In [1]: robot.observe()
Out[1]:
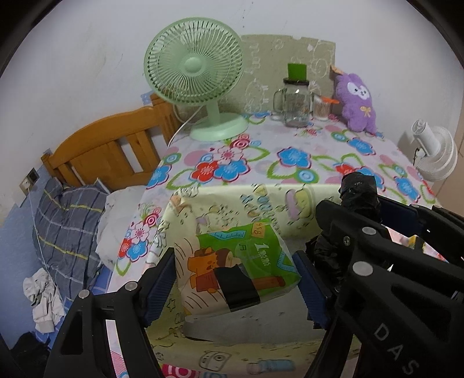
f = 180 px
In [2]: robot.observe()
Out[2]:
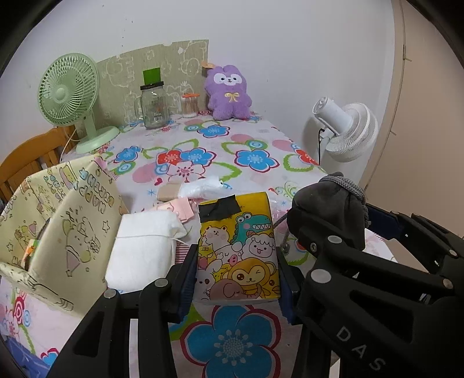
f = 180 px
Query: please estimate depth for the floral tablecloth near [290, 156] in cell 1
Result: 36 cm
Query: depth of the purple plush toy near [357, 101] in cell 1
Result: 38 cm
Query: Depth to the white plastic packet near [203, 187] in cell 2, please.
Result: 23 cm
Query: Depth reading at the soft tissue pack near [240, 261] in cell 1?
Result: 10 cm
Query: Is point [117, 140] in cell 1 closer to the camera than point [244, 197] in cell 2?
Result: nope
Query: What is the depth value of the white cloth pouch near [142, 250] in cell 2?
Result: 15 cm
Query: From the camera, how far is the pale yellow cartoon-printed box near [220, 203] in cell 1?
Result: 18 cm
